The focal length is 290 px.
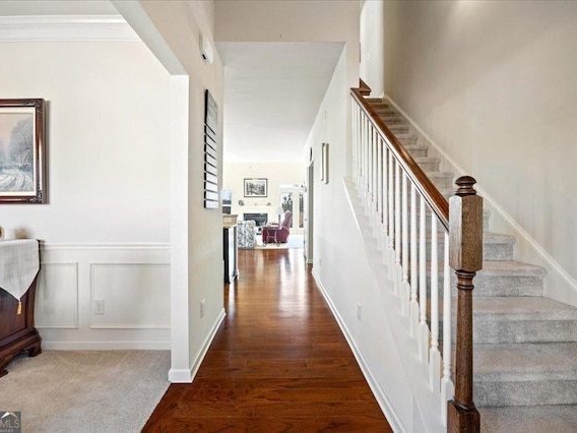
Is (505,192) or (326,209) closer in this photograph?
(505,192)

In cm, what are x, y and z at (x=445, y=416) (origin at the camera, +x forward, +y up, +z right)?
(115, -78, 61)

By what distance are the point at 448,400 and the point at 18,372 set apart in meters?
2.69

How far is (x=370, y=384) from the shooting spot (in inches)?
75.9

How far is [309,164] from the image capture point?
19.2 feet

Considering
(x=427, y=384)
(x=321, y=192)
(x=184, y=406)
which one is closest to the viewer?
(x=427, y=384)

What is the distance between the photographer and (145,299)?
7.80 feet

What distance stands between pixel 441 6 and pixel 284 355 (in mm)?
3674

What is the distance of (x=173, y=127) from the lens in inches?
75.7

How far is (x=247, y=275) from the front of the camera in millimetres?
4925

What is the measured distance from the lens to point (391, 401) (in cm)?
163

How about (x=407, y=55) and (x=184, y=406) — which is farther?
(x=407, y=55)

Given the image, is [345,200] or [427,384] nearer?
[427,384]

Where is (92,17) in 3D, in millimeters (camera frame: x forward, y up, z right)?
(2284, 1590, -1568)

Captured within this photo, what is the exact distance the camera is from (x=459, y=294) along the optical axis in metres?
1.03

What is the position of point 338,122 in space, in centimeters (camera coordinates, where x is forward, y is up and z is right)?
(299, 96, 51)

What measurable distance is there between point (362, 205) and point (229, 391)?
5.25 feet

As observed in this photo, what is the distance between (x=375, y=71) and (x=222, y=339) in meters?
4.60

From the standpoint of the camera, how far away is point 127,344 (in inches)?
93.2

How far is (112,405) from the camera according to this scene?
1703 millimetres

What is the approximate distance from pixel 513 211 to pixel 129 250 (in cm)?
298

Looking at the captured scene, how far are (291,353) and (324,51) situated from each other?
273cm

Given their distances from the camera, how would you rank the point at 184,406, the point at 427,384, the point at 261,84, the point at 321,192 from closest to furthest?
the point at 427,384
the point at 184,406
the point at 261,84
the point at 321,192
